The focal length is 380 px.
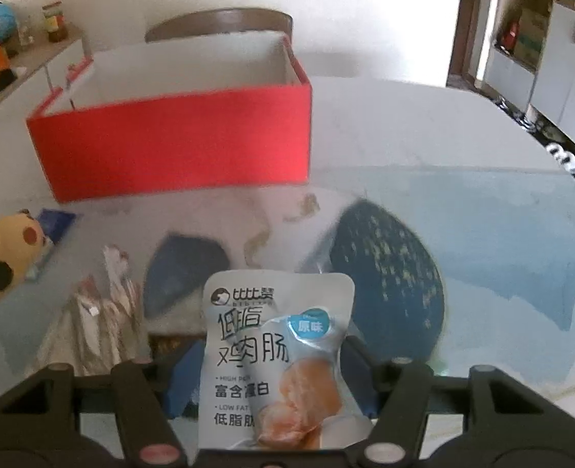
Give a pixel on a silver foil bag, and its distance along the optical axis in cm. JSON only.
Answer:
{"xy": [92, 329], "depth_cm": 21.9}

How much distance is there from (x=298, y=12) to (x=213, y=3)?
268mm

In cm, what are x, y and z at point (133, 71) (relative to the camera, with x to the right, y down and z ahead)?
(-21.2, -23.0, 46.9)

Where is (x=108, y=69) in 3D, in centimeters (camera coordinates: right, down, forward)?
(-24.7, -23.4, 45.9)

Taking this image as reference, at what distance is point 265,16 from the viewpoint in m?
1.03

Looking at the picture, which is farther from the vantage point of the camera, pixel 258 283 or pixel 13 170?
pixel 13 170

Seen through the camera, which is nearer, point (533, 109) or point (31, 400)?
point (31, 400)

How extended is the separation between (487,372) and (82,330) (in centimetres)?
23.0

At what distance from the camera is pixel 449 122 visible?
52.1 centimetres

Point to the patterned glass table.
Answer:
(512,233)

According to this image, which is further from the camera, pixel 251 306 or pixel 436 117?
pixel 436 117

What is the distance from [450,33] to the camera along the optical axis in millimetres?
1159

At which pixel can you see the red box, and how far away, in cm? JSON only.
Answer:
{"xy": [174, 145], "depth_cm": 34.2}

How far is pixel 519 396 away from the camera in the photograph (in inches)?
2.74

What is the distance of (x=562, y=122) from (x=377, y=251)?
241.6 centimetres

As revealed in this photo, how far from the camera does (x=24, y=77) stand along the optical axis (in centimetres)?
69.8

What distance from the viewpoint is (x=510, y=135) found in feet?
1.68

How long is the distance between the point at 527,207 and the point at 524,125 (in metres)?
2.37

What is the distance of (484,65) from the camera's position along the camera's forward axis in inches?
102.37

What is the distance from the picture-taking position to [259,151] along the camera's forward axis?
36.0 centimetres
